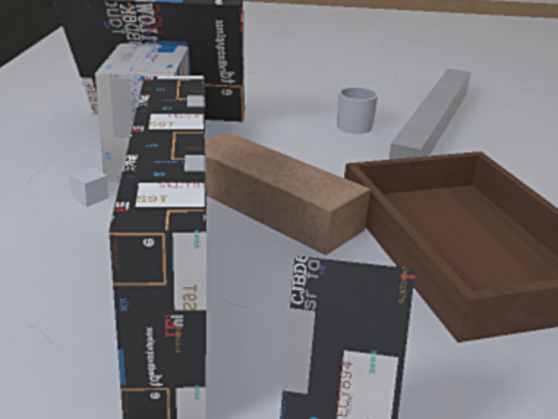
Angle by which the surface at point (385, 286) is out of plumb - 19°
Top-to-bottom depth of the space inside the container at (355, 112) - 0.023 m
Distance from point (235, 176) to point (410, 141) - 0.149 m
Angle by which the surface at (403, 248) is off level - 90°
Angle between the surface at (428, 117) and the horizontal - 1°
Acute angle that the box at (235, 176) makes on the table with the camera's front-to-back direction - 51°
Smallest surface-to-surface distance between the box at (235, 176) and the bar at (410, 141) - 0.087 m
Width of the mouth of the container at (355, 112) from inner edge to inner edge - 0.029 m
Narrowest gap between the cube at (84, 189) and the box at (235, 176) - 0.057 m
